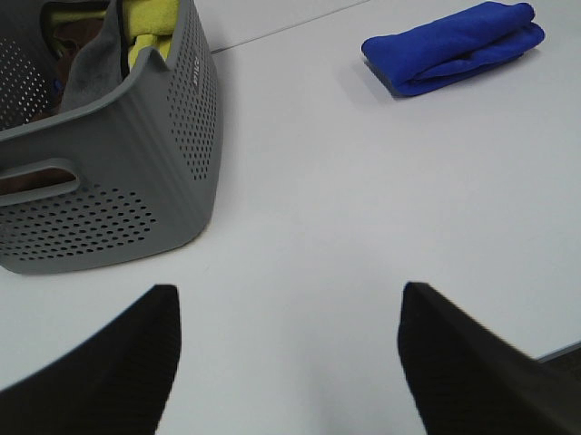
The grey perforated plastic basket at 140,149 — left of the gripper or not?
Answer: yes
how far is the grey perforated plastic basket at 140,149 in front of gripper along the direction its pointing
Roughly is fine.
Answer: Along where the gripper points, the separation between its tips and the grey perforated plastic basket at 140,149 is 10 in.
